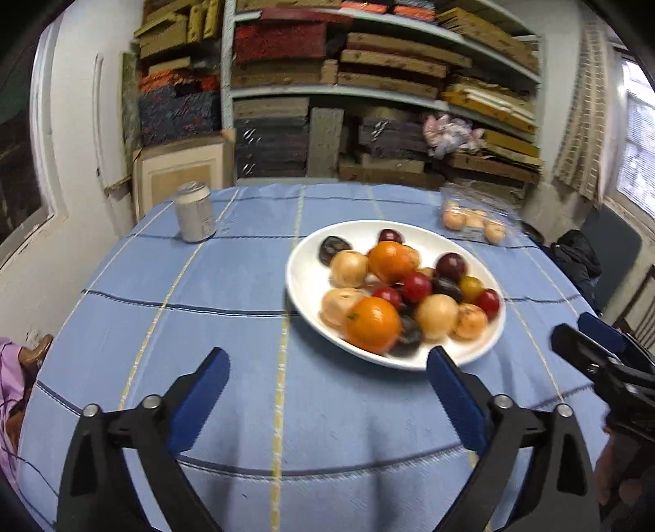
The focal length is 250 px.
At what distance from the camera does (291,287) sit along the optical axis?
244 mm

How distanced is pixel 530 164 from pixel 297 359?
173.6cm

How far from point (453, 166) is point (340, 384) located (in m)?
1.326

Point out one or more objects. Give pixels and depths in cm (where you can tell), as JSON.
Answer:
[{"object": "white oval plate", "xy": [305, 282], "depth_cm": 27.8}, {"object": "tablecloth", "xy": [229, 327], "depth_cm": 24.8}, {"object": "clear plastic box", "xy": [475, 221]}, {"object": "silver can", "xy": [195, 213], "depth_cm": 34.6}]

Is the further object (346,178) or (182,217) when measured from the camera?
(346,178)

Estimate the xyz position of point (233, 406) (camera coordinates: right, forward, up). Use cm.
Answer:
(-8.0, 18.2, -10.8)

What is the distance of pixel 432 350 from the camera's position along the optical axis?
0.108 metres

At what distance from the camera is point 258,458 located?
5.87 inches

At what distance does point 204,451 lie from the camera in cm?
14.5

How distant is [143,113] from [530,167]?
2.432 meters

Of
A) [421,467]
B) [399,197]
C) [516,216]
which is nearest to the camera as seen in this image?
[421,467]

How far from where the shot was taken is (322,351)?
23.3cm

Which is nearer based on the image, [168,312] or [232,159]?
[168,312]

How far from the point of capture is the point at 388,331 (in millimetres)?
188

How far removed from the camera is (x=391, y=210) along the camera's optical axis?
1.660 feet

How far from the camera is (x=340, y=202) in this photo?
0.518 m

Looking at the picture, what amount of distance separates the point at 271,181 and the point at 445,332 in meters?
1.298

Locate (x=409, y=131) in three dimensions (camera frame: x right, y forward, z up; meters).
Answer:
(0.438, 1.141, 0.792)
